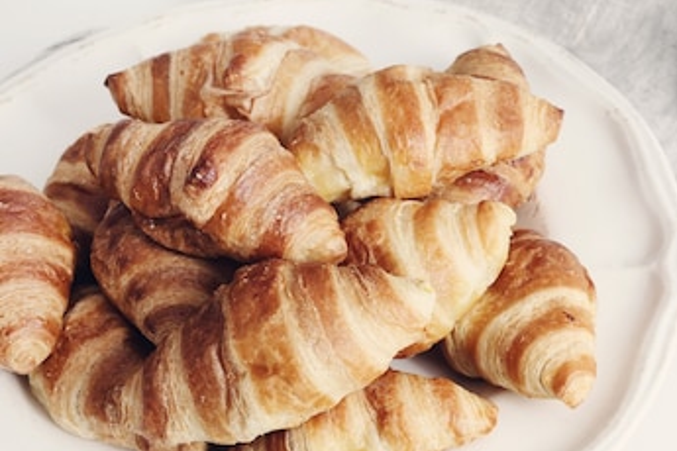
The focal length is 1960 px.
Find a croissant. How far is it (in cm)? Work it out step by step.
Location: (277, 351)
Edges: (132, 406), (426, 289)
Apparent size = sqrt((426 - 132)^2 + (406 - 289)^2) = 316 px
Physical size ≈ 10.5 cm
Depth = focal length * physical size / apparent size = 1960 * 10.5 / 316 = 65.1 cm
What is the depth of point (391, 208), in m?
0.697
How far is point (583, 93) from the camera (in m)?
0.801
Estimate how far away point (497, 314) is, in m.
0.700
